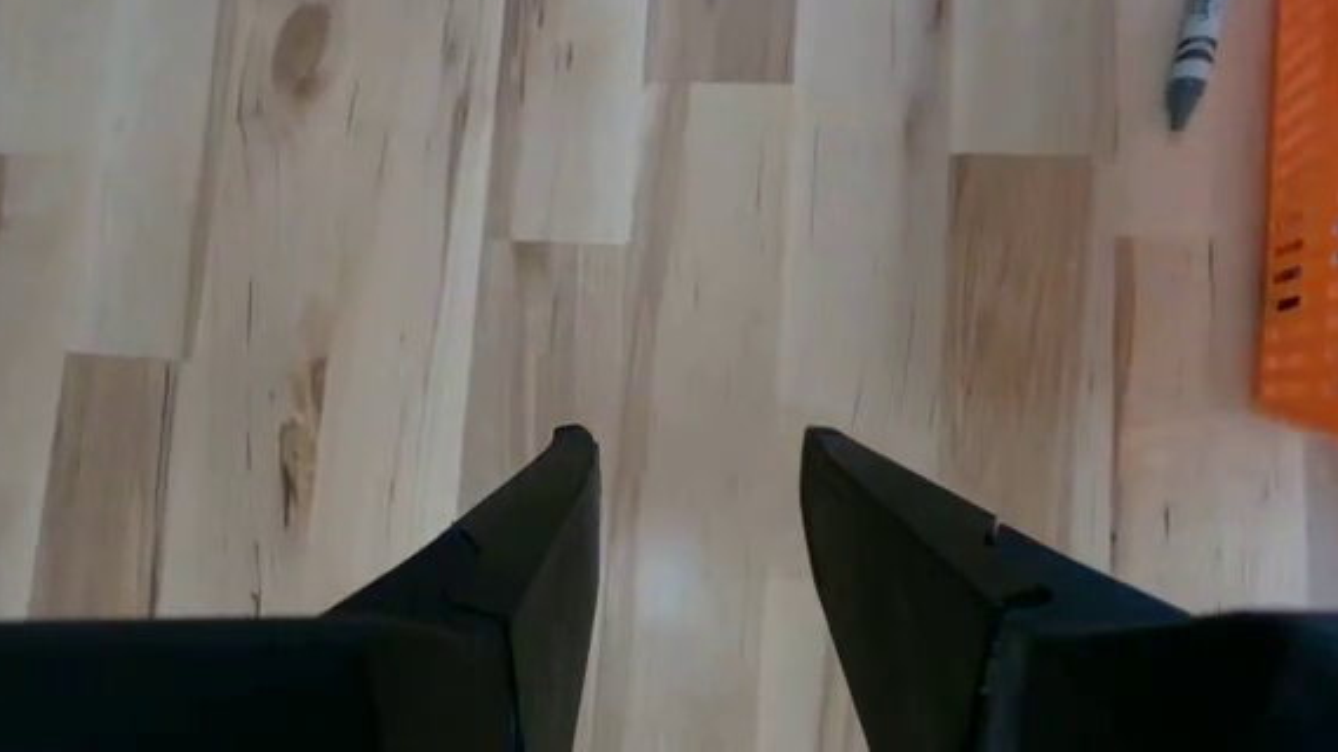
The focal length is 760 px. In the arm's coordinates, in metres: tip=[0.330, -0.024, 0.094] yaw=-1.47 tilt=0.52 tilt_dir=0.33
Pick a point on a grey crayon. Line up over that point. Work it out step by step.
Grey crayon: at (1202, 12)
Spot straight below the gripper: (727, 450)
Offset right in the picture ≈ 0.129 m
Offset up in the picture ≈ 0.118 m
Picture right, in the arm's axes = (cos(yaw), sin(yaw)) = (cos(-1.47), sin(-1.47)) = (0.101, -0.995)
Picture up, in the arm's axes = (-sin(yaw), cos(yaw)) = (0.995, 0.101)
Move = offset right * picture right + offset up * picture up = 0.129 * (0.101, -0.995) + 0.118 * (0.995, 0.101) = (0.130, -0.116) m
New position = tip + move = (0.330, -0.024) + (0.130, -0.116) = (0.460, -0.140) m
Length of the move = sqrt(0.130^2 + (-0.116)^2) = 0.174 m
Lined up already (within 0.02 m)? 0.174 >= 0.02, so no
